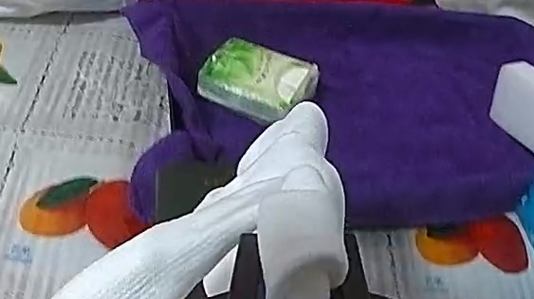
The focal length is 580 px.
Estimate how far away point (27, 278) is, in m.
0.287
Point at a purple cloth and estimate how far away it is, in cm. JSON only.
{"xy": [406, 76], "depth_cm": 48.9}
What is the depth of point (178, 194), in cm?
27.9
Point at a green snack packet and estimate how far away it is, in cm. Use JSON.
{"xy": [243, 76], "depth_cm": 41.0}
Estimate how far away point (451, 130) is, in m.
0.444
